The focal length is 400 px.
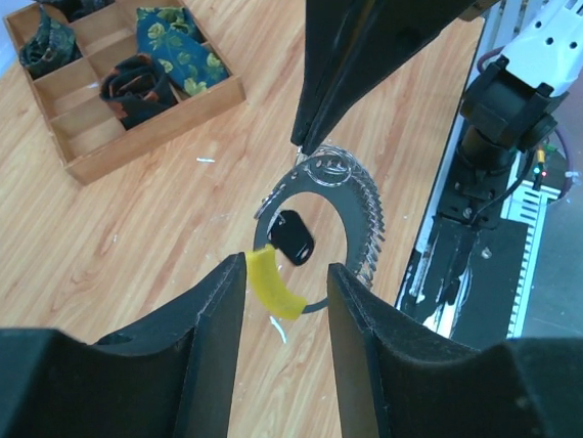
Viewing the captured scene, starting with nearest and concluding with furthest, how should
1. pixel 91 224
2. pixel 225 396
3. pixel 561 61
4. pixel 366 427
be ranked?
pixel 366 427
pixel 225 396
pixel 561 61
pixel 91 224

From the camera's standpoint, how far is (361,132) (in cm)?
54.7

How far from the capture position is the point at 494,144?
1.463 ft

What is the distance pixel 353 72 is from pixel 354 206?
8.1cm

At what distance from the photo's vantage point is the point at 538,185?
494 mm

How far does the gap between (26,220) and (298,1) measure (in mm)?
539

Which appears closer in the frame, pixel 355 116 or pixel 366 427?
pixel 366 427

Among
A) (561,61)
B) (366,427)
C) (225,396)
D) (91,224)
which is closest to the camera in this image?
(366,427)

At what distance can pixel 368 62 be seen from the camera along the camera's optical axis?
13.0cm

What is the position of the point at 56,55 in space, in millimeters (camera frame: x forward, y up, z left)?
(570, 237, 342)

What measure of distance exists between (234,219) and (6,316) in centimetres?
30.3

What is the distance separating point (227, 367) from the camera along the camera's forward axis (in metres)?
0.110

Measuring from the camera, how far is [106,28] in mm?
643

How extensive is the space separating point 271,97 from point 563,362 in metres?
0.586

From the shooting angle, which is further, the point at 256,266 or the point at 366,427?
the point at 256,266

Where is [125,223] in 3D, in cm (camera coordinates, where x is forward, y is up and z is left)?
(51.9, -0.6, 21.8)

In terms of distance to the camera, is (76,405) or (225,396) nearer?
(76,405)

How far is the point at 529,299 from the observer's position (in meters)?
0.439

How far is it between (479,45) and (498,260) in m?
0.338

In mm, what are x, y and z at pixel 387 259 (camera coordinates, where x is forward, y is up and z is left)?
(472, -47, -112)

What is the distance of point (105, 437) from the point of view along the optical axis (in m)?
0.046

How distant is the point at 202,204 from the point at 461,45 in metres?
0.449

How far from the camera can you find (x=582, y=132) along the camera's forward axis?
0.519 m
